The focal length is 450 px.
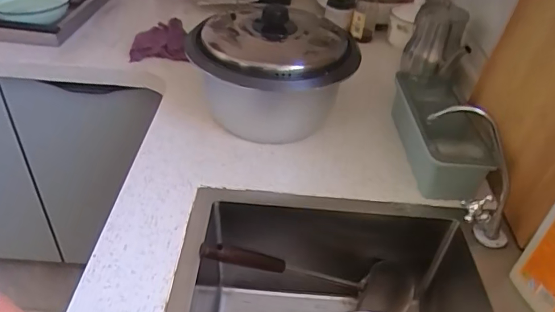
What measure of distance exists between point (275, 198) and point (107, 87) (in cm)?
47.5

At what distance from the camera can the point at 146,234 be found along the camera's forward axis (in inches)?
22.20

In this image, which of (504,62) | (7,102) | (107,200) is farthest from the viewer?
(107,200)

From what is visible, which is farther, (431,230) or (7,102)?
(7,102)

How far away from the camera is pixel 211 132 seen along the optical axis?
0.74 m

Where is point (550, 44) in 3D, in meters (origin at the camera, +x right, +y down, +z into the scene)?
(0.353, -0.144, 0.584)

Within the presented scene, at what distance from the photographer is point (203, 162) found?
68.1 cm

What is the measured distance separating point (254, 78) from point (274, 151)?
0.14 metres

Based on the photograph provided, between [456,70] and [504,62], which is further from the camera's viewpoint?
[456,70]

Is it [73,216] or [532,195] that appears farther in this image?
[73,216]

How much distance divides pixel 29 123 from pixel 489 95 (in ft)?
3.12

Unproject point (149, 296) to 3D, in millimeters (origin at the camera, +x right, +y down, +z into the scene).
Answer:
(-140, 155, 495)

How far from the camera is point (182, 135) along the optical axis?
2.409 feet

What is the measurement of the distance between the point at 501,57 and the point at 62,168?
97.9 cm

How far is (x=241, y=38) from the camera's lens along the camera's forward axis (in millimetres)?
708

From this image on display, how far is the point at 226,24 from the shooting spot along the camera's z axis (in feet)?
2.59

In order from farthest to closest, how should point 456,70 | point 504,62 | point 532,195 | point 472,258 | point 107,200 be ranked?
point 107,200 → point 456,70 → point 504,62 → point 472,258 → point 532,195

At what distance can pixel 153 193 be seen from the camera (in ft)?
2.00

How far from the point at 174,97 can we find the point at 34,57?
1.007 ft

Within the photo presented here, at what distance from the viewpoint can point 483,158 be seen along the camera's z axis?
60.6 centimetres

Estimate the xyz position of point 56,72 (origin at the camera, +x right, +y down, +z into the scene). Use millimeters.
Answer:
(-433, -164, 881)

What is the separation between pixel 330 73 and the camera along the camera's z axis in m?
0.62

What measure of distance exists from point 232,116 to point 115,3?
0.61m
